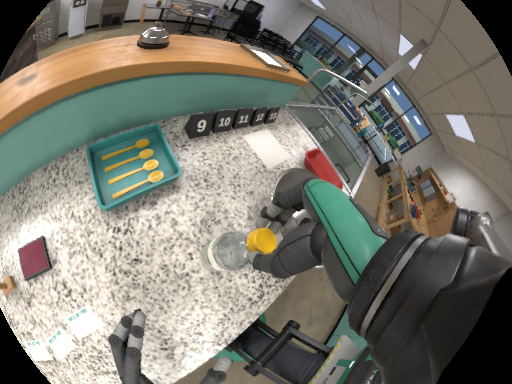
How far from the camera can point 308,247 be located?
0.299 ft

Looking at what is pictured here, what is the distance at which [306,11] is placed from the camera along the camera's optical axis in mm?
4018

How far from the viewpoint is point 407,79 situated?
2814 mm

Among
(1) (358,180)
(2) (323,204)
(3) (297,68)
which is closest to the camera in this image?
(2) (323,204)

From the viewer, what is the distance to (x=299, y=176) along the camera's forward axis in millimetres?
459

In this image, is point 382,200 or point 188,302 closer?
point 188,302

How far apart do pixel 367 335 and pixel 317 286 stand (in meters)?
1.88

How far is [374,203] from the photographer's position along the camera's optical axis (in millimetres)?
3342

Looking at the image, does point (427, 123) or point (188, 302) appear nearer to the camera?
point (188, 302)

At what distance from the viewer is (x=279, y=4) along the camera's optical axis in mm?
3755

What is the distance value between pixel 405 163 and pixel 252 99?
6830mm

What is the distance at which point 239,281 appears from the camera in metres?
0.35

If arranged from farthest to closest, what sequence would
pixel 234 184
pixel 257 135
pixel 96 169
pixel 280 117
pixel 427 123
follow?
pixel 427 123 > pixel 280 117 > pixel 257 135 > pixel 234 184 > pixel 96 169

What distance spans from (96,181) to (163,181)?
16.9cm

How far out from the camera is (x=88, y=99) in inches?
7.50

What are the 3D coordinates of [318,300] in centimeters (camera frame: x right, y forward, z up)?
(66.8, 146.5, -115.9)

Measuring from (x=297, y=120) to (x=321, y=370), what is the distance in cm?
108.2

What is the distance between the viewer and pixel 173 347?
20.9 centimetres

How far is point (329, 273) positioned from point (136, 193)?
354 mm

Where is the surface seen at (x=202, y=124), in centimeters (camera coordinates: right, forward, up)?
(-15.3, 44.1, 19.3)

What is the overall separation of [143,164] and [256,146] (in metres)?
0.37

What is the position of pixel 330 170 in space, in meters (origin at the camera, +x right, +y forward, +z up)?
(0.344, 0.725, 0.099)

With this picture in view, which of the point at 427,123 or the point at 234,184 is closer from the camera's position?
the point at 234,184
